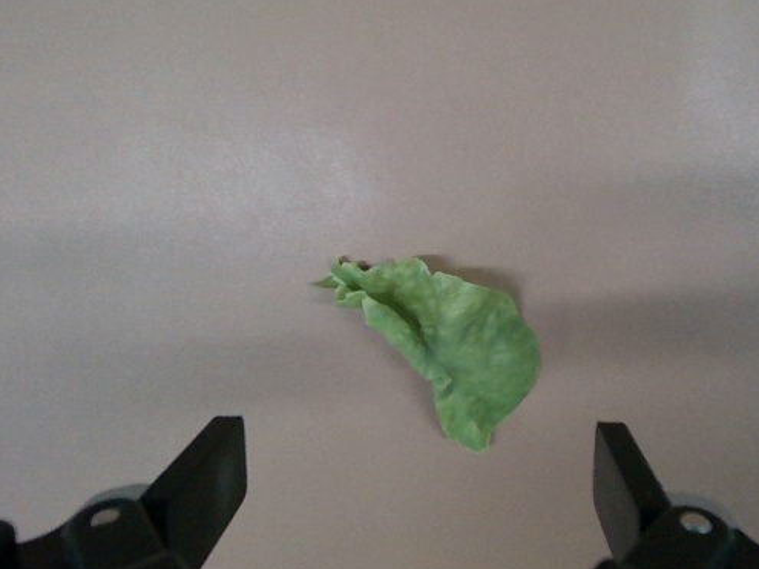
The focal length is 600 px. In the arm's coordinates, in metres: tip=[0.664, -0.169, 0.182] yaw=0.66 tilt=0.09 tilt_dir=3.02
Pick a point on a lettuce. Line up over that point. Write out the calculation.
Lettuce: at (448, 341)
Going straight down, the gripper lands at: (457, 335)
Gap right in the picture ≈ -0.005 m
Gap up in the picture ≈ -0.004 m
Picture right, in the arm's axes = (cos(yaw), sin(yaw)) = (cos(0.66), sin(0.66)) = (0.790, 0.613)
Picture up, in the arm's axes = (-sin(yaw), cos(yaw)) = (-0.613, 0.790)
Move = gap right * picture right + gap up * picture up = -0.005 * (0.790, 0.613) + (-0.004) * (-0.613, 0.790) = (-0.001, -0.006) m
New position = tip + move = (0.664, -0.169) + (-0.001, -0.006) = (0.663, -0.175) m
Length of the move = sqrt((-0.001)^2 + (-0.006)^2) = 0.006 m
Lined up before moving (within 0.02 m)? 0.006 < 0.02, so yes
